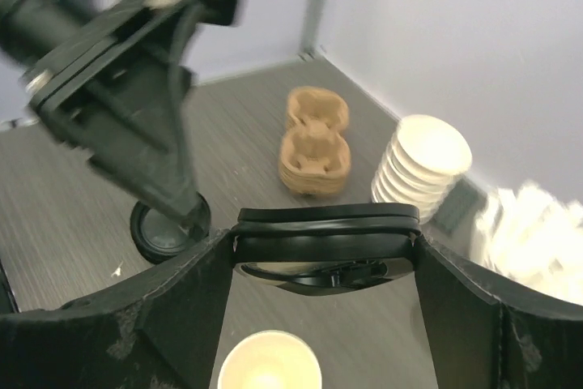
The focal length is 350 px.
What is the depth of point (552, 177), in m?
0.609
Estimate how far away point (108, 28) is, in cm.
18.2
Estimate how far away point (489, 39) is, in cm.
60.0
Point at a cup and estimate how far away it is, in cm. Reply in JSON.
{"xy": [271, 362], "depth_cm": 33.1}
